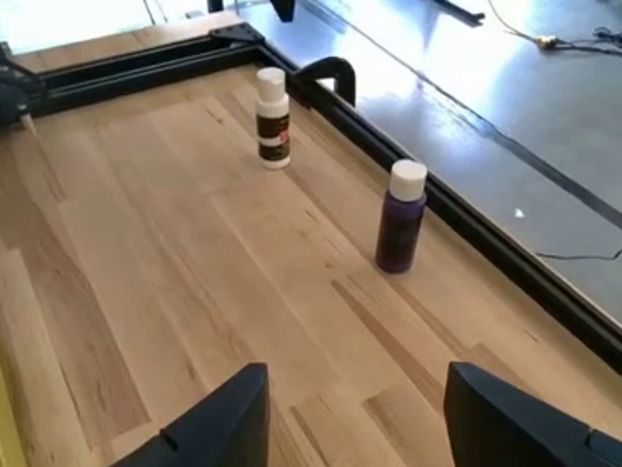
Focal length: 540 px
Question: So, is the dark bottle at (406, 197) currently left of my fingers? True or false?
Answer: False

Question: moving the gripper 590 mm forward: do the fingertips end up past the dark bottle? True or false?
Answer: True

